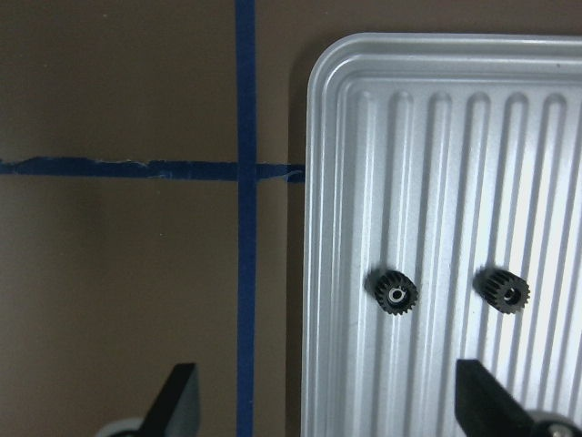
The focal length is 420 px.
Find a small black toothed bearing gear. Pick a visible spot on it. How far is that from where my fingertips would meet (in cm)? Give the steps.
Where the fingertips would meet: pixel (323, 371), depth: about 16.0 cm
Small black toothed bearing gear: pixel (396, 295), depth: about 23.3 cm
Forward = object depth - fingertip depth = 23.3 - 16.0 = 7.3 cm
Right of the fingertips: about 4.5 cm
Down from the fingertips: about -1.5 cm
Total distance = sqrt(forward^2 + right^2 + down^2) = sqrt(7.3^2 + 4.5^2 + (-1.5)^2) = 8.7 cm
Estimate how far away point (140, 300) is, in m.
0.240
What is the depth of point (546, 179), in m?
0.227
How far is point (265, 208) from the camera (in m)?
0.229
